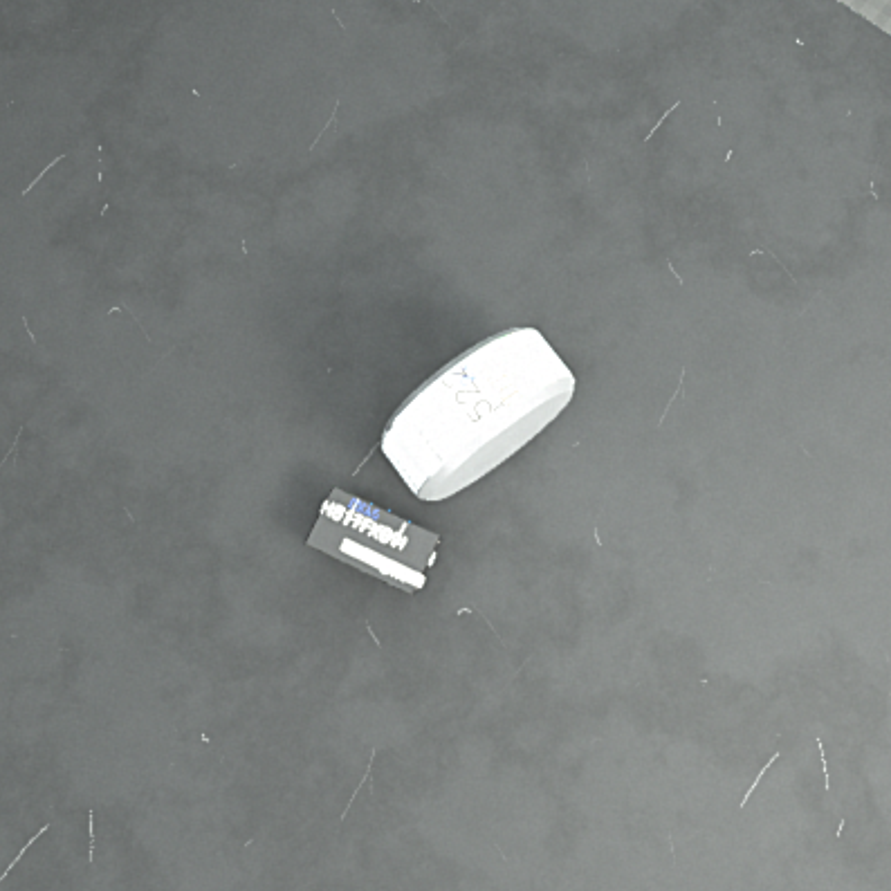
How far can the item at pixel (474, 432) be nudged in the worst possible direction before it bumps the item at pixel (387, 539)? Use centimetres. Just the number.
1.3
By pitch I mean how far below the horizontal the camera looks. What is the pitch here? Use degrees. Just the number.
79
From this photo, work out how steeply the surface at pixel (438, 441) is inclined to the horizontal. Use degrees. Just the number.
33
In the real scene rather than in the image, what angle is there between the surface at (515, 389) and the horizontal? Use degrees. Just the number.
19
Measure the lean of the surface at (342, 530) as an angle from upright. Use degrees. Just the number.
90
